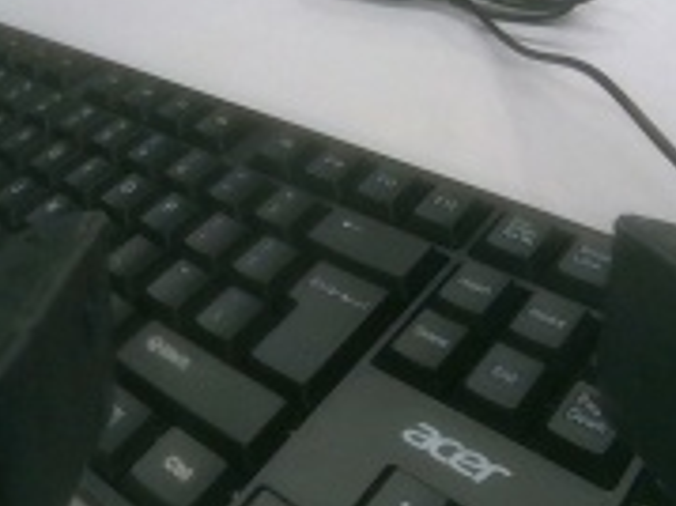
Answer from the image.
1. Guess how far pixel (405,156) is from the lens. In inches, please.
10.9 in
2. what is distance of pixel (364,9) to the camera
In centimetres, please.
36.3 cm
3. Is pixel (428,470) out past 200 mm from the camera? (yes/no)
no
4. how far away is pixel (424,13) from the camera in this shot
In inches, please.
13.9 in
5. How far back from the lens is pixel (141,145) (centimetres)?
26.2 cm
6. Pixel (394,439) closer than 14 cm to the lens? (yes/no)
no
